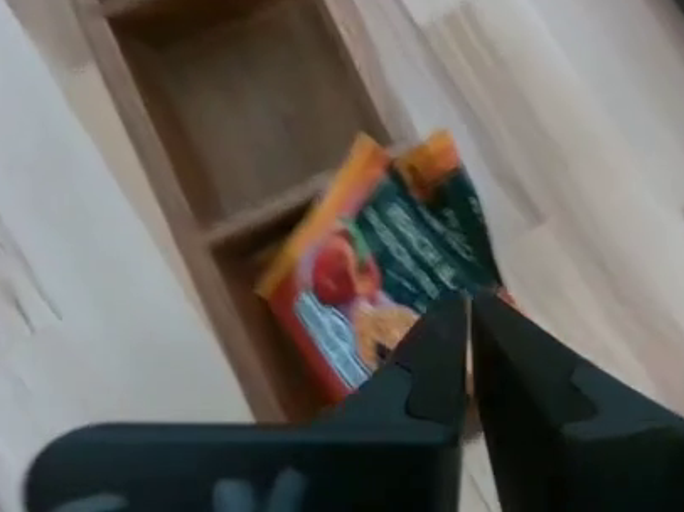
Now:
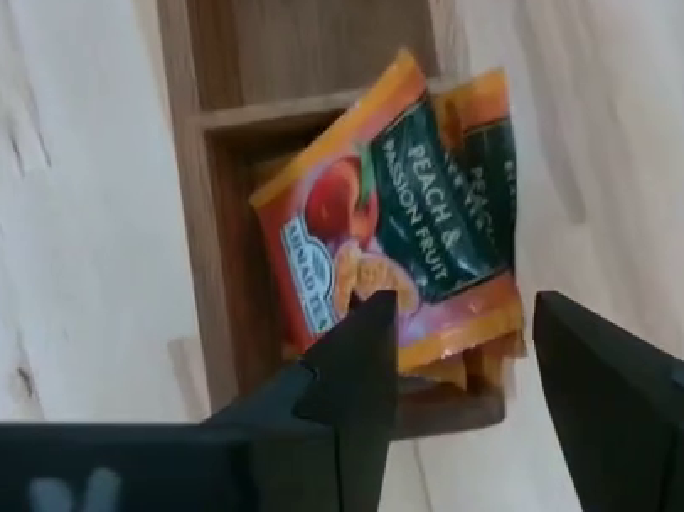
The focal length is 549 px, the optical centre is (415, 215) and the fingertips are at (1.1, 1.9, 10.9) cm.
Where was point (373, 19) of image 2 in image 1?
[317, 108]
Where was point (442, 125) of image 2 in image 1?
[409, 185]
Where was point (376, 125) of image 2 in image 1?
[353, 199]
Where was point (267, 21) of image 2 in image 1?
[223, 134]
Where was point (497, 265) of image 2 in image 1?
[489, 283]
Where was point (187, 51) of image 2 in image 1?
[174, 185]
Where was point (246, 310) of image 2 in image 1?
[283, 382]
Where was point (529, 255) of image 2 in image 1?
[510, 265]
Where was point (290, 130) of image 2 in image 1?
[277, 223]
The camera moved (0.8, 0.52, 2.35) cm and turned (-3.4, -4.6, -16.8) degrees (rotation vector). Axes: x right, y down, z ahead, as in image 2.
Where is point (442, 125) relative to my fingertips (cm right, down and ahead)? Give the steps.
Same point in image 1: (409, 185)
Lens distortion: small
Without the rotation = (409, 185) rotated by (3.4, 4.6, 16.8) degrees = (466, 158)
Disparity in y = 158 - 125 = 33 px
Pixels from centre = 158 - 215 = -57 px
Depth = (focal length × move down - pixels from centre × move ahead) / disparity = (549 × 0.52 - (-57) × 2.35) / 33 = (285.48 - (-133.95)) / 33 = 419.43 / 33 = 12.7 cm
Right of the camera = (x - centre x) × depth / focal length = (442 - 415) × 12.7 / 549 = 0.6 cm
Down from the camera = (y - centre y) × depth / focal length = (125 - 215) × 12.7 / 549 = -2.1 cm
Offset = (right, down, depth) - fingertips = (0.6, -2.1, 12.7) - (1.1, 1.9, 10.9) = (-0.5, -4.0, 1.8) cm
Is that point where the fingertips would close? no
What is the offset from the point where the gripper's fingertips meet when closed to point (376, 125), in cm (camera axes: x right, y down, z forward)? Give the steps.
Same point in image 1: (353, 199)
Lens distortion: small
Without the rotation = (353, 199) rotated by (3.4, 4.6, 16.8) degrees = (409, 156)
Disparity in x = 409 - 376 = 33 px
Pixels from centre = 409 - 415 = -6 px
Depth = (focal length × move right - pixels from centre × move ahead) / disparity = (549 × 0.8 - (-6) × 2.35) / 33 = (439.2 - (-14.1)) / 33 = 453.3 / 33 = 13.7 cm
Right of the camera = (x - centre x) × depth / focal length = (376 - 415) × 13.7 / 549 = -1.0 cm
Down from the camera = (y - centre y) × depth / focal length = (125 - 215) × 13.7 / 549 = -2.2 cm
Offset = (right, down, depth) - fingertips = (-1.0, -2.2, 13.7) - (1.1, 1.9, 10.9) = (-2.1, -4.1, 2.8) cm
Is that point where the fingertips would close? no
